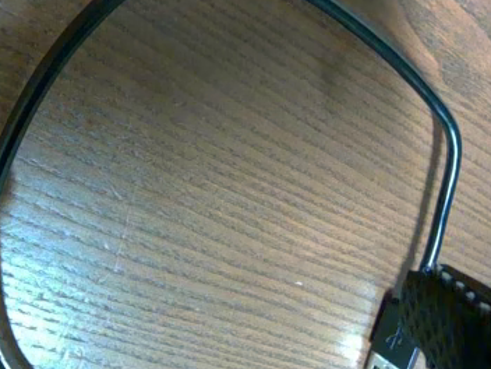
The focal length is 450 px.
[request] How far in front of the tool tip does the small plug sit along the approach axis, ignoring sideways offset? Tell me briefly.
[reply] Still 4.2 centimetres.
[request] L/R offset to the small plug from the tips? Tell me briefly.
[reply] For the small plug: 7.2 centimetres right.
